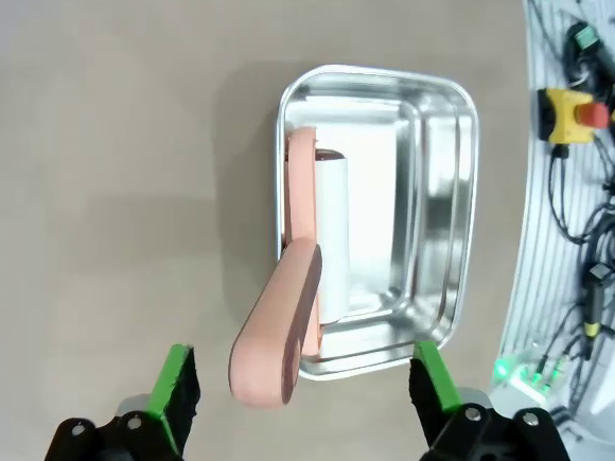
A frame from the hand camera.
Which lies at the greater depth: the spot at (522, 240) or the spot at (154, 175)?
The spot at (522, 240).
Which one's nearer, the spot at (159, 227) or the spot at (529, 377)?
The spot at (159, 227).
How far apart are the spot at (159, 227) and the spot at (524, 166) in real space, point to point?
305 mm.
